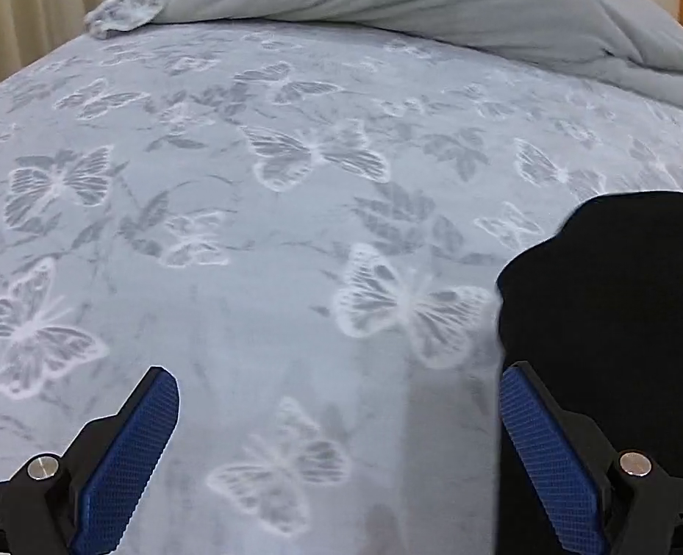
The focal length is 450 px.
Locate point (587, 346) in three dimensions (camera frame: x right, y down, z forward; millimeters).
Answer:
(120, 35, 199)

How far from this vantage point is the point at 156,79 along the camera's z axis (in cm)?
57.2

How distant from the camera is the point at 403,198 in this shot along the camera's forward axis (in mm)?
416

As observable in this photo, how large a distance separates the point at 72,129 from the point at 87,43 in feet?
1.307

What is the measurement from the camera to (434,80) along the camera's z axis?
0.663m

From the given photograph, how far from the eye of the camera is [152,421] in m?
0.098

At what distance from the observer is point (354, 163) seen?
0.453 metres

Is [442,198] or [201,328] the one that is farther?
[442,198]

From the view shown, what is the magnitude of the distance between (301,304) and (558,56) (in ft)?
2.752

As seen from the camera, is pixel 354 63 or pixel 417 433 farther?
pixel 354 63

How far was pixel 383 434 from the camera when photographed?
252 millimetres

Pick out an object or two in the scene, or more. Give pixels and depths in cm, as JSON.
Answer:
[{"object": "butterfly-print bed sheet", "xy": [191, 213], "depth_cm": 36.9}]

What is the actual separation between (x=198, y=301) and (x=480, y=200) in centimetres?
28.3

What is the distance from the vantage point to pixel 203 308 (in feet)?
0.985

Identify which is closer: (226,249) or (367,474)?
(367,474)

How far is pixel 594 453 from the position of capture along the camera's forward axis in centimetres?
7.6

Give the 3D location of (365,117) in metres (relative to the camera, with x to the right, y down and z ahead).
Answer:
(0.030, -0.195, 0.532)

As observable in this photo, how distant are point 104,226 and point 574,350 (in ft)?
1.159
